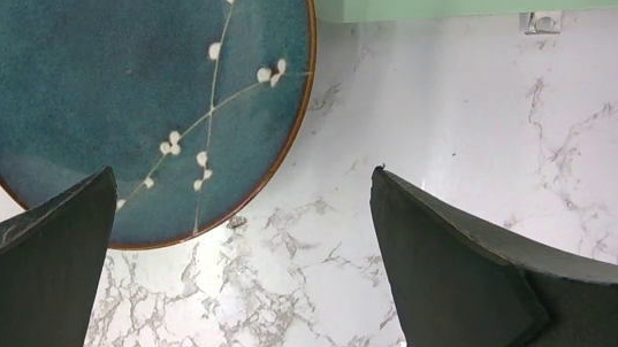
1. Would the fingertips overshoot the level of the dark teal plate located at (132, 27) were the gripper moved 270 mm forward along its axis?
yep
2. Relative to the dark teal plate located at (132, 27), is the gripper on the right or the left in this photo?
right
